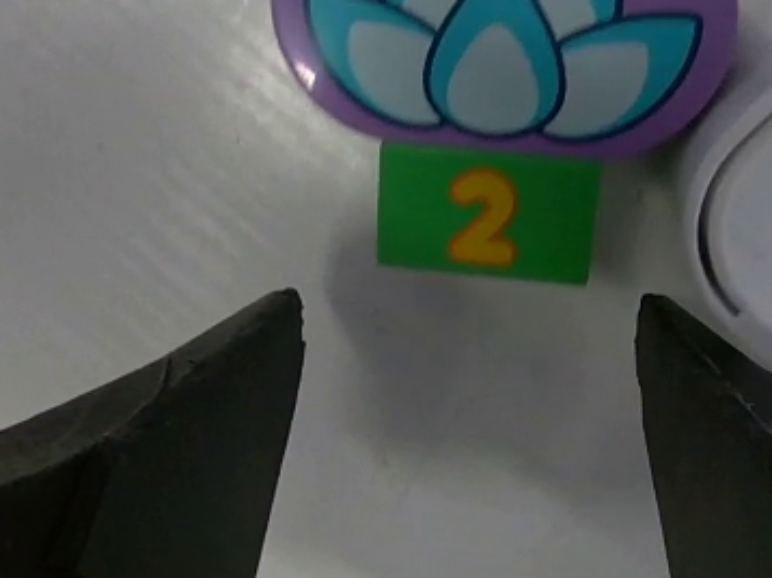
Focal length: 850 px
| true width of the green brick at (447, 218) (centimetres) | 1.8 |
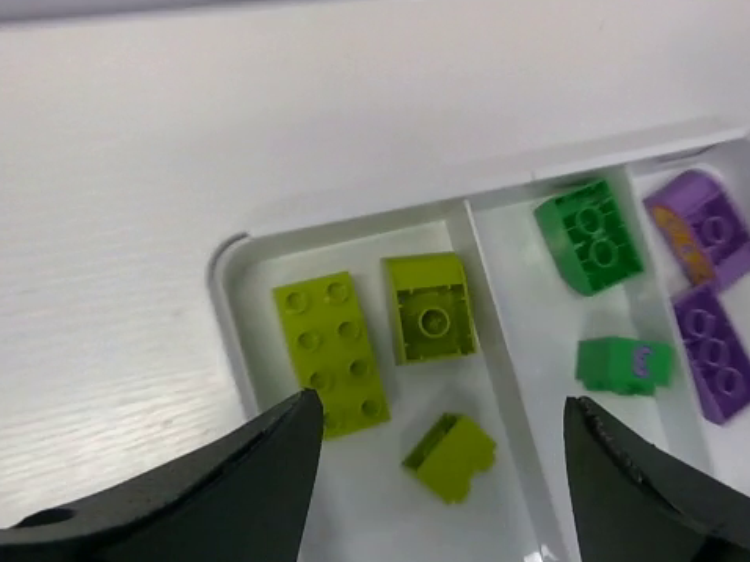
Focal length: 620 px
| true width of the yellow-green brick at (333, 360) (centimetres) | 3.2 |
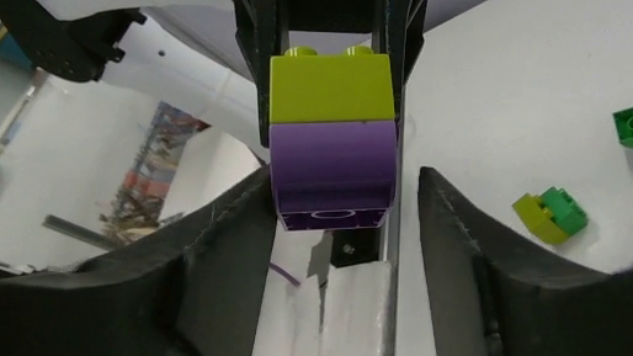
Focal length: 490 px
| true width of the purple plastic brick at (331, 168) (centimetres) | 3.1 |
